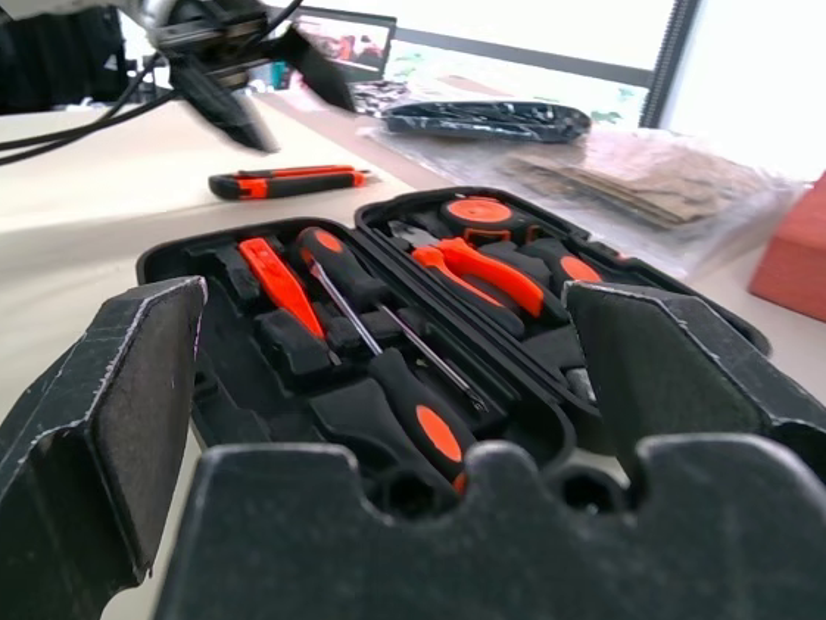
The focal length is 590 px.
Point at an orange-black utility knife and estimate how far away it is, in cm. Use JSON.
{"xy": [289, 184], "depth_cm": 51.9}
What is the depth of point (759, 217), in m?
0.515
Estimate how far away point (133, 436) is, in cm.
6.6
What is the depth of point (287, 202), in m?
0.511
